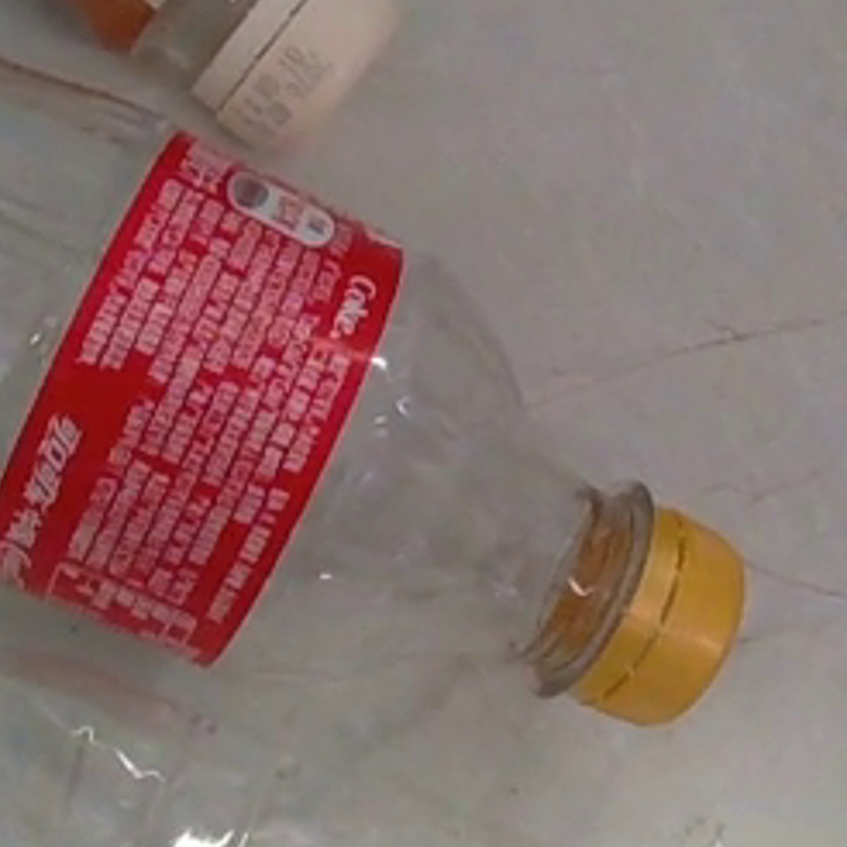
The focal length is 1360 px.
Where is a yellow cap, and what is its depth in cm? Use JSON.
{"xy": [669, 649], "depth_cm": 17.9}
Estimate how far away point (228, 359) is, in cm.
14.7
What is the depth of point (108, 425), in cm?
14.5
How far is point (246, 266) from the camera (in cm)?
15.0
